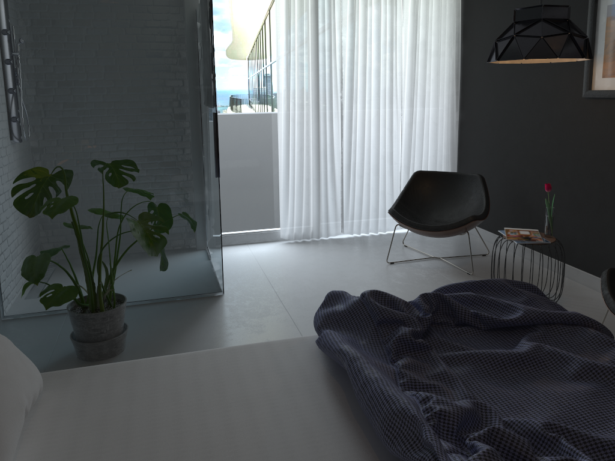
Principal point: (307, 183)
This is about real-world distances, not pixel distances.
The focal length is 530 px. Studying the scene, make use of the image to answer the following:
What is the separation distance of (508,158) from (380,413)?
3.66m

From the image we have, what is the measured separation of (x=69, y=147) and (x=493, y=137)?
3.48 m

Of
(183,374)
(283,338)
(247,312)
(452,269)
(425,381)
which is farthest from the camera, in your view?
(452,269)

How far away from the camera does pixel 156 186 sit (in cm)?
349

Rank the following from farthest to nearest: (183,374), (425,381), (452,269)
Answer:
(452,269), (183,374), (425,381)

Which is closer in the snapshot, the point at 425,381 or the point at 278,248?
the point at 425,381

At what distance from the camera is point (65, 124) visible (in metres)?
3.28

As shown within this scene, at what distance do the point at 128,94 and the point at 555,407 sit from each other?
287cm

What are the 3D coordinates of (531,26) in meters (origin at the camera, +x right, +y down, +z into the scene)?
(1.32, -0.93, 3.13)

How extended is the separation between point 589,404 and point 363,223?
373 centimetres

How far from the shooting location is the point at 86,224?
341cm

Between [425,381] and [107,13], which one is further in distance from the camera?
[107,13]

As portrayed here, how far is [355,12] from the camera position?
191 inches

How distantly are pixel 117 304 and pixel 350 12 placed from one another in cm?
324

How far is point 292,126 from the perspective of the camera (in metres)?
4.84

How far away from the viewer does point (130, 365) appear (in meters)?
1.91

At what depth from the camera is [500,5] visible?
455cm

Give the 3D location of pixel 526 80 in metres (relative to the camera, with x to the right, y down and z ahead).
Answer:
(1.77, -0.83, 4.29)

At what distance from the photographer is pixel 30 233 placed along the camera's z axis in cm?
333

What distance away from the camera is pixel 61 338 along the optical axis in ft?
10.2

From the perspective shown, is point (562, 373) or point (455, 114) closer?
point (562, 373)

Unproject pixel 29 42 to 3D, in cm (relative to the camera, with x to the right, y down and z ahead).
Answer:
(-165, -83, 316)

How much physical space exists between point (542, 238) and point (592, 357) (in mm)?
1840
